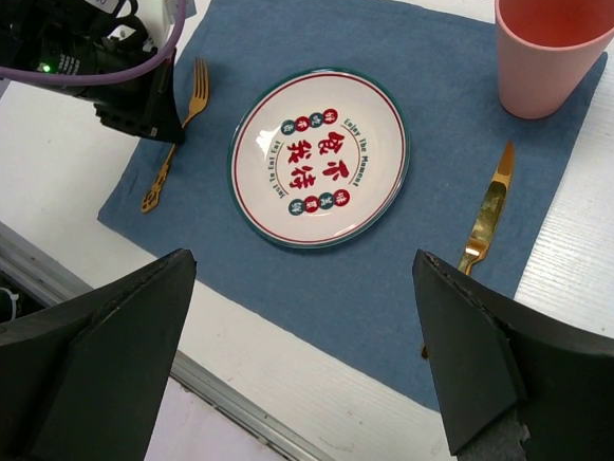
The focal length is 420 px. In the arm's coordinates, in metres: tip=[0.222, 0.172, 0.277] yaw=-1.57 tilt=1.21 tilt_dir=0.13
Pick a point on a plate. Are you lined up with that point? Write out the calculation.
Plate: pixel (320, 155)
Spot straight below the gripper: (403, 310)
Error right in the image ≈ -0.080 m
Error up in the image ≈ 0.163 m
Image right, in the arm's axes = (cos(yaw), sin(yaw)) = (cos(-1.57), sin(-1.57)) = (0.001, -1.000)
Image up, in the arm's axes = (-sin(yaw), cos(yaw)) = (1.000, 0.001)
Move = error right × image right + error up × image up = -0.080 × (0.001, -1.000) + 0.163 × (1.000, 0.001) = (0.163, 0.080) m
New position = tip + move = (0.222, 0.172) + (0.163, 0.080) = (0.385, 0.252) m
Length of the move = √(0.163² + 0.080²) = 0.182 m
Lined up (within 0.02 m)? 0.182 ≥ 0.02, so no
